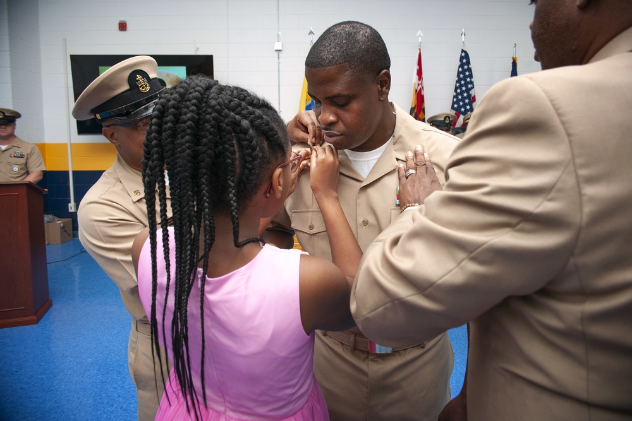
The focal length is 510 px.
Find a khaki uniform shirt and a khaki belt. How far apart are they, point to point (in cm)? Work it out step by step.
Khaki uniform shirt: pixel (363, 191), depth ~ 113.7 cm
Khaki belt: pixel (363, 342), depth ~ 106.5 cm
Gap across the image ~ 31.8 cm
Depth gap = 113.7 - 106.5 = 7.2 cm
Distance = sqrt(gap across the image**2 + depth gap**2) = sqrt(31.8**2 + 7.2**2) = 32.6 cm
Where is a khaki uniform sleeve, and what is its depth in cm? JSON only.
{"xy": [476, 225], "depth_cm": 63.4}
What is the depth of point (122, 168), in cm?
125.1
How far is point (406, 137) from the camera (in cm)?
114.4
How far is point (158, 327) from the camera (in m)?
0.857
